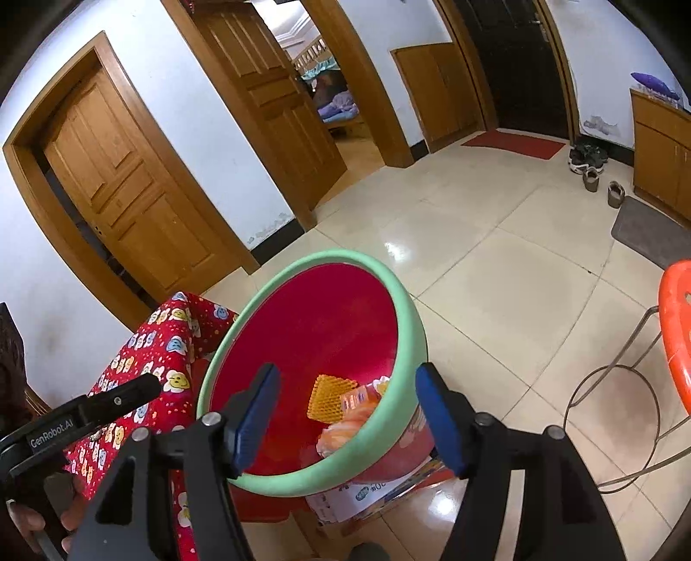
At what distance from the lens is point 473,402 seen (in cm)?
58.7

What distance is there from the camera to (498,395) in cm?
56.4

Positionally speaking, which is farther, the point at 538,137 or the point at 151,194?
the point at 538,137

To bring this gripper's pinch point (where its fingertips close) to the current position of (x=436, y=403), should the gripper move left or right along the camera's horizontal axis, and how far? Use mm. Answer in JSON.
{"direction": "right", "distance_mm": 33}

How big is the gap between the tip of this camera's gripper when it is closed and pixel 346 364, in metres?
0.29

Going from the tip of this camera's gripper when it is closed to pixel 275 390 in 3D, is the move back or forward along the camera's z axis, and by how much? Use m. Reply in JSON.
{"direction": "back", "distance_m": 0.020}

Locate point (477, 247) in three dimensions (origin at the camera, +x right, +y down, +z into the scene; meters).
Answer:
(0.519, -0.206, 0.941)

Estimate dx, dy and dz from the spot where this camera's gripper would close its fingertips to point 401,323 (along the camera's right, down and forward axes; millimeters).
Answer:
(38, -20, 54)

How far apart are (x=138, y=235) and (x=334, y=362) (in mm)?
1761

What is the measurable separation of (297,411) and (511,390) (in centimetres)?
53.4

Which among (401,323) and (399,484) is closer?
(401,323)

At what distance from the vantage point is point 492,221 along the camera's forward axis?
39.40 inches

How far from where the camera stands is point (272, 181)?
4.523ft

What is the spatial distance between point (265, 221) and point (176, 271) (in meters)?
0.78

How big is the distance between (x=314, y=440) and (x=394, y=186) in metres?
1.59

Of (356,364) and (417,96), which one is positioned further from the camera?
(417,96)

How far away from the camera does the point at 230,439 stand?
0.07 m

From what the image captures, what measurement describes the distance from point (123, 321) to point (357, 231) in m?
1.59

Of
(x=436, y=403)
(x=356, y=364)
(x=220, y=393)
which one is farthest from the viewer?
(x=356, y=364)

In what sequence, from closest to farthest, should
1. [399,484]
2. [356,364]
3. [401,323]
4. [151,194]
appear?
[401,323] < [399,484] < [356,364] < [151,194]

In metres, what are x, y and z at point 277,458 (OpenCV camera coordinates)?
(-0.080, 0.188, 0.265)

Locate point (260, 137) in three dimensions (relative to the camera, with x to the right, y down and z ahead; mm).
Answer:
(-472, -901, 1213)

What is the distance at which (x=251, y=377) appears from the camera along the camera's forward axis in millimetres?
318

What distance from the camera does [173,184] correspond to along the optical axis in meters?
1.25

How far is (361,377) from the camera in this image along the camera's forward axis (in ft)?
1.41

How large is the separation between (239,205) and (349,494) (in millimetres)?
1461

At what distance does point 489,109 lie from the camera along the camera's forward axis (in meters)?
1.62
